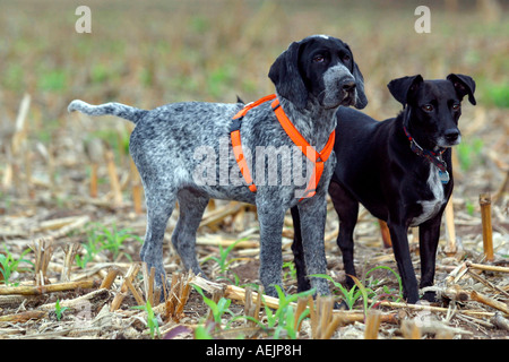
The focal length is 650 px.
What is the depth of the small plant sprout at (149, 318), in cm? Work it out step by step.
Edges: (141, 305), (158, 336)
Actual size ≈ 20.9 cm
Size in the image = √((158 − 141)² + (336 − 305)²) = 35 px
Depth = focal length × actual size / size in the image = 650 × 20.9 / 35 = 388.1 cm
